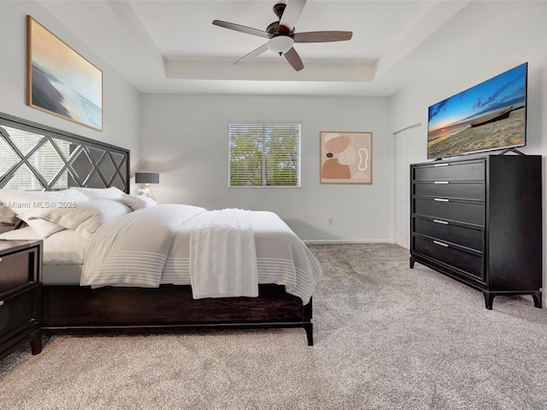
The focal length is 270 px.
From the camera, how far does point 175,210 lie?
233 cm

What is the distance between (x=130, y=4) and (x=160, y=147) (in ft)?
7.25

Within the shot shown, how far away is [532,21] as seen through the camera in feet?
8.21

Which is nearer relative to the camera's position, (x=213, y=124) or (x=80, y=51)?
(x=80, y=51)

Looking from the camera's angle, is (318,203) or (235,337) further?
(318,203)

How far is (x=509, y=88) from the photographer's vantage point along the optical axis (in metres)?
2.47

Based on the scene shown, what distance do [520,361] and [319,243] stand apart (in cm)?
328

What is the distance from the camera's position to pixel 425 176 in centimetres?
314

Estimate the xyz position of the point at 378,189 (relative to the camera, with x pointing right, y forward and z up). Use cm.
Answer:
(185, 492, 28)

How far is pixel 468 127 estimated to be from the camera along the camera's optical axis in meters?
2.98

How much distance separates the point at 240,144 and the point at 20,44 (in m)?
3.03

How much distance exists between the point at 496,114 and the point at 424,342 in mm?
2191

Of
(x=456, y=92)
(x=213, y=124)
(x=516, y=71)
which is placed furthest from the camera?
(x=213, y=124)

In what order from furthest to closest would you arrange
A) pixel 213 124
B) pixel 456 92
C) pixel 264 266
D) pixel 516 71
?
1. pixel 213 124
2. pixel 456 92
3. pixel 516 71
4. pixel 264 266

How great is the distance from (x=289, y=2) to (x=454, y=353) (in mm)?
2640

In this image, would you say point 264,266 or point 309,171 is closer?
point 264,266

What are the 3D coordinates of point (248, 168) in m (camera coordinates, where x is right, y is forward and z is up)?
(-0.44, 4.75, 0.63)

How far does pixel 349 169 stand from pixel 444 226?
221 cm

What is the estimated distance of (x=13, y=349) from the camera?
1398mm

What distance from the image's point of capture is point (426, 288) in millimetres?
2757

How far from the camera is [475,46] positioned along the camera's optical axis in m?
3.10

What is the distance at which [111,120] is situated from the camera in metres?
3.48

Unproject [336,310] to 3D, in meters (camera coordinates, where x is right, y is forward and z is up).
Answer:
(0.51, 2.24, -0.85)
